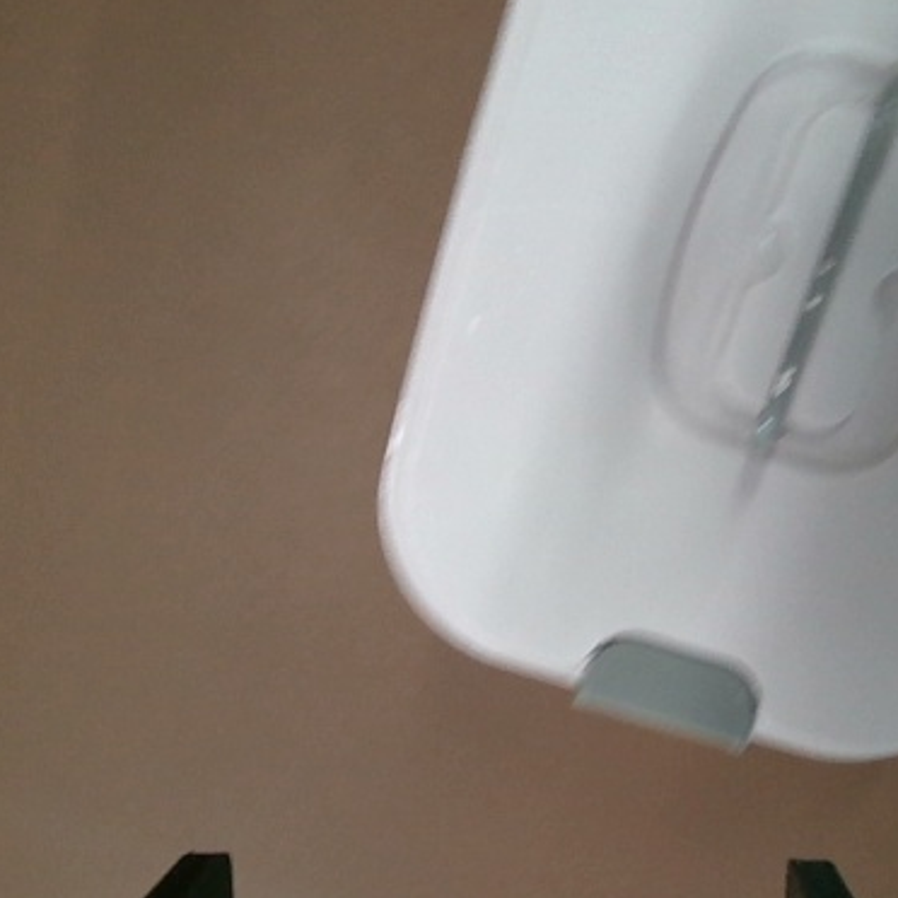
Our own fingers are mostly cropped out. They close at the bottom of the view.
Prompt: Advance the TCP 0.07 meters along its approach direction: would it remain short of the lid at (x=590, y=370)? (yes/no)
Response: Yes.

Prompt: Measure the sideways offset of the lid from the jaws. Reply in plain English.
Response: Should be 0.016 meters to the right.

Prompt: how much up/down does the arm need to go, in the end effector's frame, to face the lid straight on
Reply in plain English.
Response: 0.101 meters up relative to the gripper axis.

